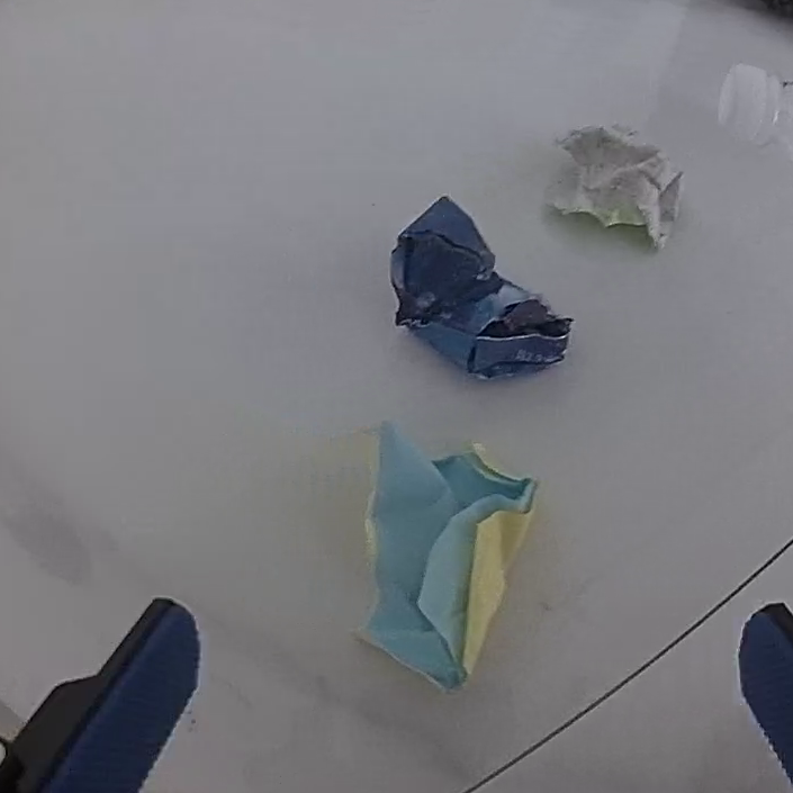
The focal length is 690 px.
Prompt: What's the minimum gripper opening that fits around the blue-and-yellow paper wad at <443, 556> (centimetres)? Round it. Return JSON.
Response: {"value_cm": 4}

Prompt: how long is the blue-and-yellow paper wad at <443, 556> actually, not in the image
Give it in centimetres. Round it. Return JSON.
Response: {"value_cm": 6}

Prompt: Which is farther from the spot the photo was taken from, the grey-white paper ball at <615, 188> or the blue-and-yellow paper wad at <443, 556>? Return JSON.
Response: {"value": "grey-white paper ball"}

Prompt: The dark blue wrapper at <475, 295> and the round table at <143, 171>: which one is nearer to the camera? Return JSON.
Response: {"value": "dark blue wrapper"}

